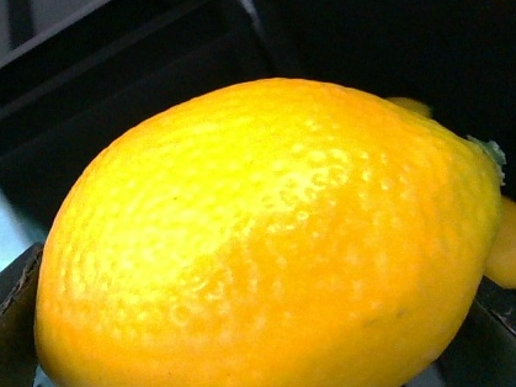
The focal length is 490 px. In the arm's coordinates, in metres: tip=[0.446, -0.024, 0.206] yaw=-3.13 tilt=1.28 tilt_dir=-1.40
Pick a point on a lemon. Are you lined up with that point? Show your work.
Lemon: pixel (267, 254)
Spot straight below the gripper: (234, 262)
Gap right in the image: about 0.017 m
Gap up in the image: about -0.017 m
Image right, in the arm's axes = (cos(yaw), sin(yaw)) = (cos(-3.13), sin(-3.13)) = (-1.000, -0.012)
Image up, in the arm's axes = (-sin(yaw), cos(yaw)) = (0.012, -1.000)
Move = gap right * image right + gap up * image up = 0.017 * (-1.000, -0.012) + (-0.017) * (0.012, -1.000) = (-0.017, 0.017) m
New position = tip + move = (0.446, -0.024) + (-0.017, 0.017) = (0.429, -0.007) m
Length of the move = sqrt((-0.017)^2 + 0.017^2) = 0.024 m
Lined up (within 0.02 m)? 0.024 >= 0.02, so no
